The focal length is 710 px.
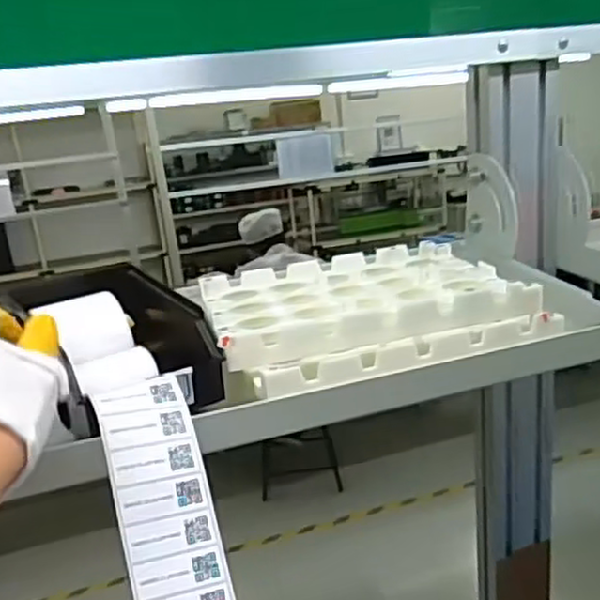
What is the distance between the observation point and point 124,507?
39.6cm

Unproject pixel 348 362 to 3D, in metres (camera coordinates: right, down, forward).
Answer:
(0.033, 0.047, 0.485)

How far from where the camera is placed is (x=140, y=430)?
1.370ft

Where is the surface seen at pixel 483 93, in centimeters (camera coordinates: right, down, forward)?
(17.6, -18.9, 72.5)

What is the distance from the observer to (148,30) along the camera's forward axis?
5.034 feet

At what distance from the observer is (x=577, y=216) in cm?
74.6

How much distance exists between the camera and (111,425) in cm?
41.1

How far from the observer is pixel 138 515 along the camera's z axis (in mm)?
396

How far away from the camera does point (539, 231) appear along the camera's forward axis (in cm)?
76.2

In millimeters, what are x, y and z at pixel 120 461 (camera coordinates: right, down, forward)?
(-104, 97, 404)

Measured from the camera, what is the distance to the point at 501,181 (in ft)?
2.339

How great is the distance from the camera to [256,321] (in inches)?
22.20
